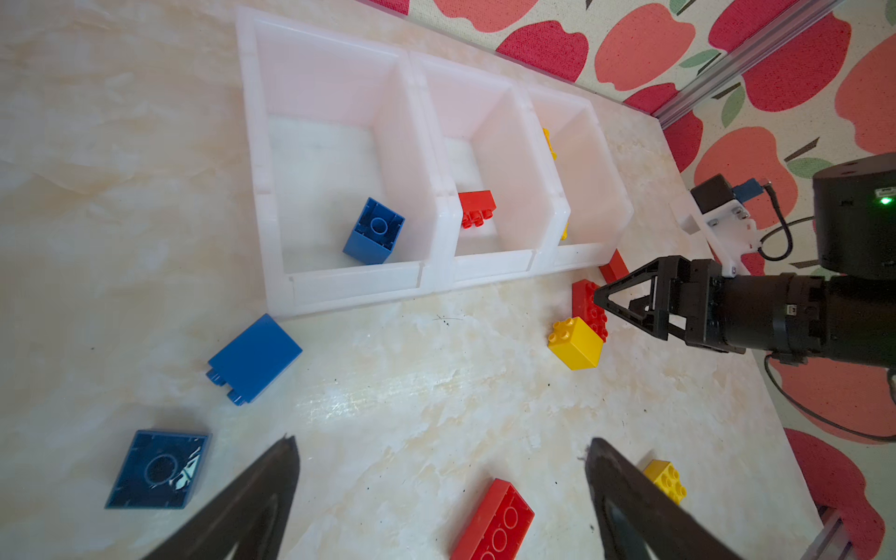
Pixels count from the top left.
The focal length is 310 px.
**In the picture, if the dark blue lego seen at column 160, row 469 slid a little to the right, would the sideways gap between the dark blue lego seen at column 160, row 469 and the yellow lego seen at column 574, row 341 widen?**
No.

**Does the dark blue lego seen at column 160, row 469 fail to be farther from the camera than the yellow lego seen at column 574, row 341?**
Yes.

**A robot reported the dark blue lego seen at column 160, row 469 as the more distant object compared with the yellow lego seen at column 574, row 341. Was that report accurate?**
No.

**Sweeping your eyes right to left across the picture, which one do you see second, the yellow lego seen at column 574, row 341 or the dark blue lego seen at column 160, row 469?**
The dark blue lego.

